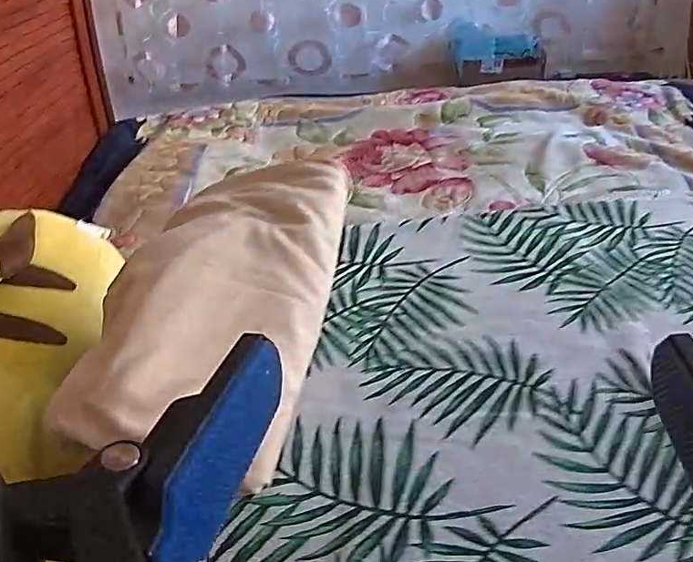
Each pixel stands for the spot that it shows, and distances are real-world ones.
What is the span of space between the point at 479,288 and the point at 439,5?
69.10 inches

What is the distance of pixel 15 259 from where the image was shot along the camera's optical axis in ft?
1.60

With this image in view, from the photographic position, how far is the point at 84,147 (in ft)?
3.50

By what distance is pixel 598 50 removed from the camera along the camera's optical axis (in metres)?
1.85

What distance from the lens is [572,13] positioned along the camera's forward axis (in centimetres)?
177.5

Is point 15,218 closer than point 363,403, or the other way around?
point 363,403

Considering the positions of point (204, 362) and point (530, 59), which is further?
point (530, 59)

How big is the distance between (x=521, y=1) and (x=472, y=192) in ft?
4.12

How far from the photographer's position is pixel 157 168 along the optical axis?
1043 mm

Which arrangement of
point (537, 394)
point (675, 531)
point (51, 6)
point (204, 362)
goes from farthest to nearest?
1. point (51, 6)
2. point (204, 362)
3. point (537, 394)
4. point (675, 531)

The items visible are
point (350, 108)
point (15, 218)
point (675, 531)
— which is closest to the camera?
point (675, 531)

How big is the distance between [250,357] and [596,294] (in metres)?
0.29

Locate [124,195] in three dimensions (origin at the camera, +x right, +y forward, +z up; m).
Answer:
(-0.403, 0.952, 0.139)

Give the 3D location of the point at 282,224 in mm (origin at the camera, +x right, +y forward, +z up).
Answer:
(-45, 393, 38)

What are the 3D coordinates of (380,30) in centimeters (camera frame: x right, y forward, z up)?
(9.9, 186.3, 88.3)

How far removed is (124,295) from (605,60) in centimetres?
205.7

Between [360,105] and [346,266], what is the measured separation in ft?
3.27

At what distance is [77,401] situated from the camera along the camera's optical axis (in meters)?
0.30

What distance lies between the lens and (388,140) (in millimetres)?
1131

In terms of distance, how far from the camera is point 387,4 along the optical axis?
1.80m

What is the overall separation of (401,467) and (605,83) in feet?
4.43

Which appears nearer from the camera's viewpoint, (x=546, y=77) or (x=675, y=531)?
(x=675, y=531)

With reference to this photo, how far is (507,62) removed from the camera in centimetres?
174.3
